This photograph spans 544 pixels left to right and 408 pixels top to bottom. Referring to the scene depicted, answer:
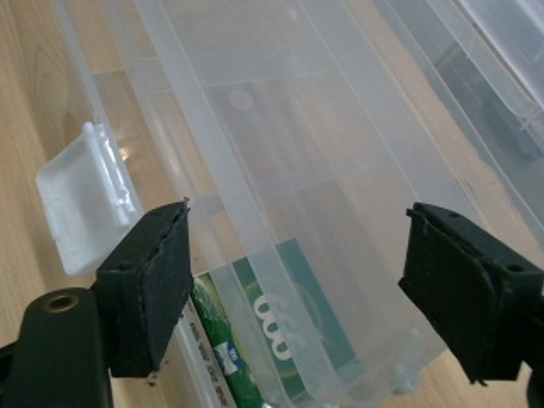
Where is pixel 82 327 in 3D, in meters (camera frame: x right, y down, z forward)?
(-0.031, 0.020, 0.060)

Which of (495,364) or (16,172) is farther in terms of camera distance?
(16,172)

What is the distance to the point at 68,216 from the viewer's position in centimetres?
20.7

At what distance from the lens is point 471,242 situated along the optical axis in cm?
8.1

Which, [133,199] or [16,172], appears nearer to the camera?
[133,199]

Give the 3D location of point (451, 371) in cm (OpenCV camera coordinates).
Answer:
(16.0, 15.0, 33.0)

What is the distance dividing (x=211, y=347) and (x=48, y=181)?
13.3 cm

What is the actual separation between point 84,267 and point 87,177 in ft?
0.161

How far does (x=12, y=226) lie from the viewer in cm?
24.0

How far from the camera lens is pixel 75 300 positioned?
0.066 m

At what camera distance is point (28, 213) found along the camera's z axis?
0.814ft

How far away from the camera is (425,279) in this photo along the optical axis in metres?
0.097

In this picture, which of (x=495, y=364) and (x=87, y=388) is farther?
(x=495, y=364)

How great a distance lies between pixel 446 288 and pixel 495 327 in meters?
0.017

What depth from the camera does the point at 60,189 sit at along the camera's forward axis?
8.25 inches

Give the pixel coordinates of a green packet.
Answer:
(281,327)

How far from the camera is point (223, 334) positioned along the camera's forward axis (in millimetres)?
194

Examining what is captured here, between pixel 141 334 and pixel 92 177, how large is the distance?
0.501 ft
